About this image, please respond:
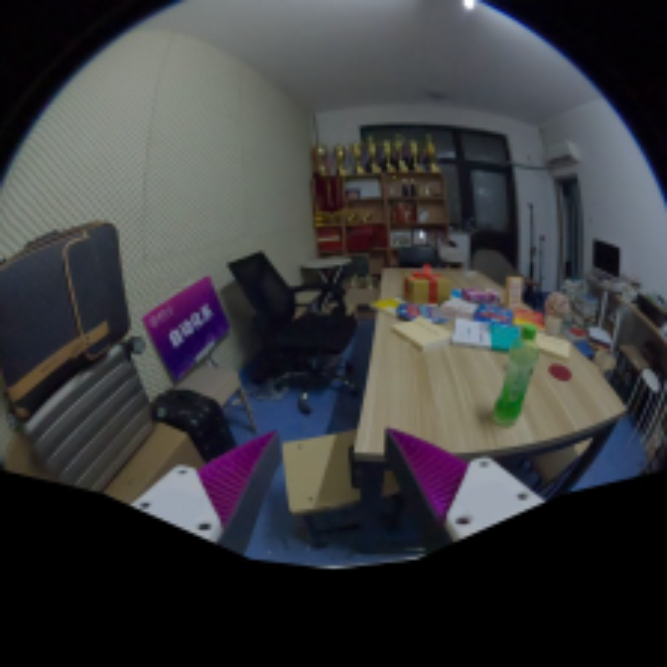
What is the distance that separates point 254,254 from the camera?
1.678 meters

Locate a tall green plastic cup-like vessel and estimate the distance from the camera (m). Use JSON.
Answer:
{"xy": [513, 385], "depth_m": 0.407}

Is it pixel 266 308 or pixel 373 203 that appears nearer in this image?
pixel 266 308

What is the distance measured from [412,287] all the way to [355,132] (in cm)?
289.3

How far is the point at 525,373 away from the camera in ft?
1.269

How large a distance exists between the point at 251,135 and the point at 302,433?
2.299m

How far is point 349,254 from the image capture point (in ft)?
10.664

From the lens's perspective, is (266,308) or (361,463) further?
(266,308)

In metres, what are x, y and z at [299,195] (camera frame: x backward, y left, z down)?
(-2.575, 0.396, -1.512)

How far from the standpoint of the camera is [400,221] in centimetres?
296.4

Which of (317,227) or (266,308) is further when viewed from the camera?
(317,227)

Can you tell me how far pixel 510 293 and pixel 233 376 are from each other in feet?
4.728

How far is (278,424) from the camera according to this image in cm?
150.4

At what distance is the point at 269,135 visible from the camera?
6.060 ft

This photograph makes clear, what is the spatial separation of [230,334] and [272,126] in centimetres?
201.6

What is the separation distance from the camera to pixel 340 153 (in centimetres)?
275.7

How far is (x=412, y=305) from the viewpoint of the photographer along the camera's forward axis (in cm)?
105.6

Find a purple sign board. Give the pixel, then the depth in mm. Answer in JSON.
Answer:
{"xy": [186, 326], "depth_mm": 1305}

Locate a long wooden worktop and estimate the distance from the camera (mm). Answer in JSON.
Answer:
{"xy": [418, 382], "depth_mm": 628}

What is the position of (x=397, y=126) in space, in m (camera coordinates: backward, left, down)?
(-2.509, -0.814, -2.683)

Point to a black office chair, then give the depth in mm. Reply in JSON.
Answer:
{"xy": [278, 311], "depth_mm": 1781}
